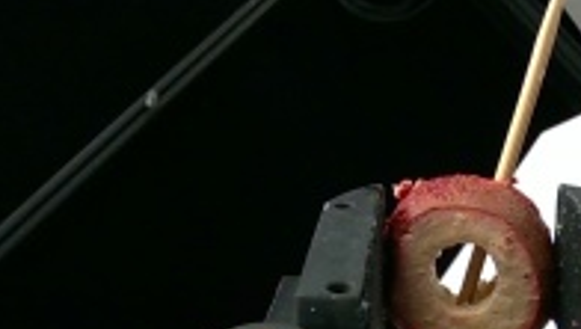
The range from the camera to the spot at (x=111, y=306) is 1193mm.
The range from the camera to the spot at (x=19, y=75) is 1242mm.
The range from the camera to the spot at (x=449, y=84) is 1468mm.
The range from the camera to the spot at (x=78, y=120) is 1250mm.
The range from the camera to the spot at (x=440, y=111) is 1446mm.
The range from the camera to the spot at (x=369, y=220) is 94mm.
